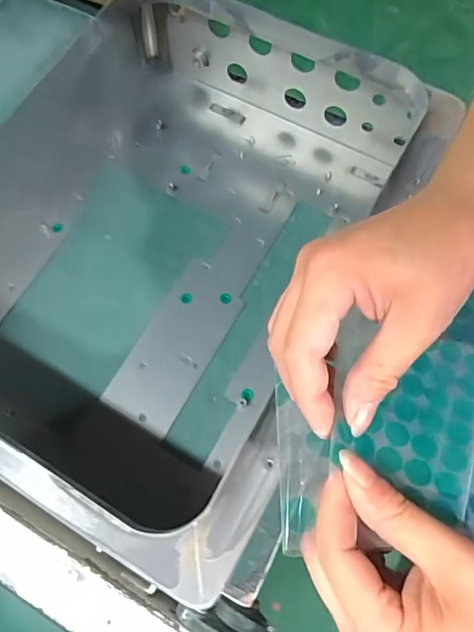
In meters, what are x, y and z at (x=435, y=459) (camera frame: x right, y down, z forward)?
(0.088, 0.064, 0.216)

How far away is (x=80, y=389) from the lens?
43.1 cm

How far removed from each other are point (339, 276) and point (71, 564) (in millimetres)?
335

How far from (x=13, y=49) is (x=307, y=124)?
0.38 m

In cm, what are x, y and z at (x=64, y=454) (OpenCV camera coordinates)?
(-15.1, 12.1, 39.6)

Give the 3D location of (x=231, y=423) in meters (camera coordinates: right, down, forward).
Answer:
(-0.006, 0.098, 0.426)

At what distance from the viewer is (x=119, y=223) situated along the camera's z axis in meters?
0.50

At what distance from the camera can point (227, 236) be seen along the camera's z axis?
49.7 cm

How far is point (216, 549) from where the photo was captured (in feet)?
0.96

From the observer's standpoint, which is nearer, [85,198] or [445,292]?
[445,292]

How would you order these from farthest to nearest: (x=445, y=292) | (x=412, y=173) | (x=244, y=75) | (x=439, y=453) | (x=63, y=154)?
(x=244, y=75), (x=63, y=154), (x=412, y=173), (x=439, y=453), (x=445, y=292)

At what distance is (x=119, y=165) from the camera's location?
0.51 metres

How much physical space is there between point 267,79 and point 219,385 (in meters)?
0.34

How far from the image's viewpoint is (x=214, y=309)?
0.47 m

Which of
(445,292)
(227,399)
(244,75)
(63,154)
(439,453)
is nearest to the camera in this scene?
(445,292)

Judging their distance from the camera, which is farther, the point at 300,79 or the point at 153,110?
the point at 153,110

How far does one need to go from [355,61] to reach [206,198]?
0.19 meters

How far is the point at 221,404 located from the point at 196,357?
0.165ft

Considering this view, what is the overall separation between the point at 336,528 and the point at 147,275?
0.34m

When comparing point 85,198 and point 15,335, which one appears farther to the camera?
point 85,198

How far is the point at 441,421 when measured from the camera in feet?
0.74

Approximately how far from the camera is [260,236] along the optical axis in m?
0.50

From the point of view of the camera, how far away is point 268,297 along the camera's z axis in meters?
0.47
